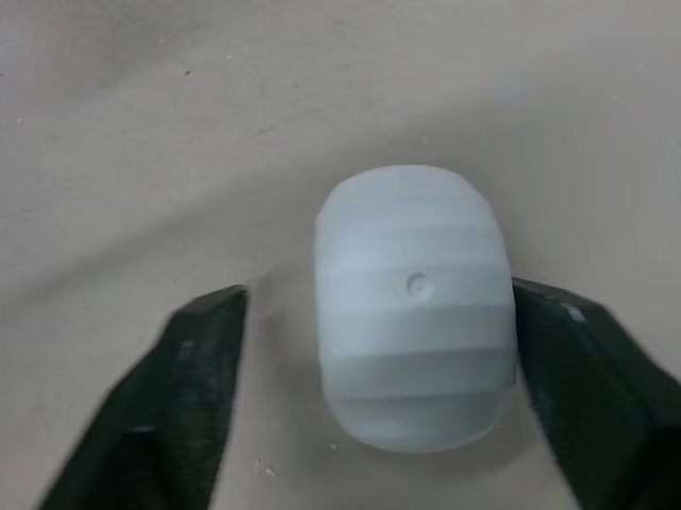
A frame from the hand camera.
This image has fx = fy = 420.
The white lid lies at roughly 7.9 centimeters from the camera.
Side to side, the width of the white lid is about 4.0 centimeters.
The actual length of the white lid is close to 6.3 centimeters.
